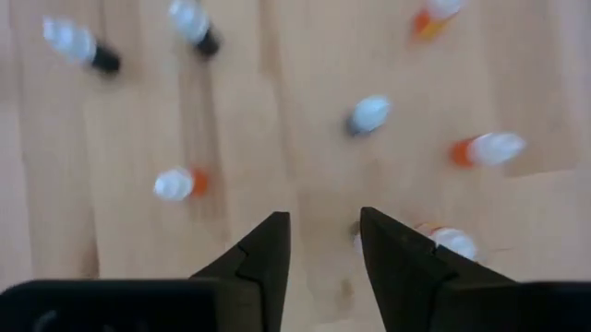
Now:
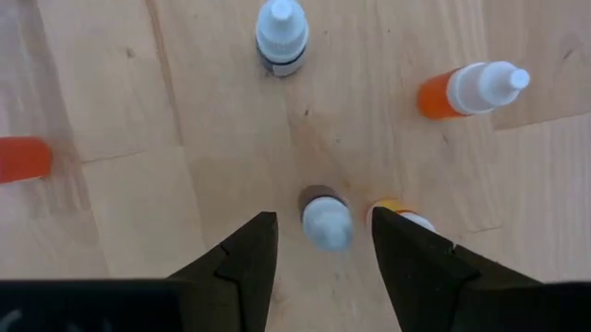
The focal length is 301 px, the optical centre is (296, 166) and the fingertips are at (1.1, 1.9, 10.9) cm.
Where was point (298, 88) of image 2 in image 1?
[370, 145]
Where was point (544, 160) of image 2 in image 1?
[542, 200]
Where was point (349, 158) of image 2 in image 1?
[404, 191]
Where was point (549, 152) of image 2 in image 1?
[546, 195]
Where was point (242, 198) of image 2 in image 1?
[332, 217]
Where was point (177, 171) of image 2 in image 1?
[289, 195]
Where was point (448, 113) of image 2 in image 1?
[469, 164]
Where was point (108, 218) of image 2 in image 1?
[238, 224]
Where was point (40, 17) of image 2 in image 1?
[212, 101]
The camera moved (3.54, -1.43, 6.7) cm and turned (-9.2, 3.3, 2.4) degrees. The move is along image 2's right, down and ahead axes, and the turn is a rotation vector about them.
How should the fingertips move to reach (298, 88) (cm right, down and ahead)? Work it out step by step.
In image 1: (370, 145)
Lens distortion: small
Without the rotation = (370, 145) rotated by (9.2, -3.3, -2.4) degrees = (351, 93)
Shift in x = 351 - 298 = 53 px
Pixels from centre = 351 - 296 = 55 px
Depth = (focal length * move right - pixels from centre * move ahead) / shift = (301 * 3.54 - 55 * 6.7) / 53 = (1065.54 - 368.5) / 53 = 697.04 / 53 = 13.2 cm
Right of the camera = (x - centre x) * depth / focal length = (298 - 296) * 13.2 / 301 = 0.1 cm
Down from the camera = (y - centre y) * depth / focal length = (88 - 166) * 13.2 / 301 = -3.4 cm
Offset = (right, down, depth) - fingertips = (0.1, -3.4, 13.2) - (1.1, 1.9, 10.9) = (-1.0, -5.3, 2.3) cm
Would the fingertips close on that exact spot? no
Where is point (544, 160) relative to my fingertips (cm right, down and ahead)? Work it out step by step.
In image 1: (542, 200)
Lens distortion: small
Without the rotation = (542, 200) rotated by (9.2, -3.3, -2.4) degrees = (514, 142)
Shift in x = 514 - 544 = -30 px
Pixels from centre = 514 - 296 = 218 px
Depth = (focal length * move right - pixels from centre * move ahead) / shift = (301 * 3.54 - 218 * 6.7) / (-30) = (1065.54 - 1460.6) / (-30) = -395.06 / (-30) = 13.2 cm
Right of the camera: about 11.1 cm
Down from the camera: about -0.3 cm
Offset = (right, down, depth) - fingertips = (11.1, -0.3, 13.2) - (1.1, 1.9, 10.9) = (10.0, -2.2, 2.3) cm
Would the fingertips close on that exact spot? no
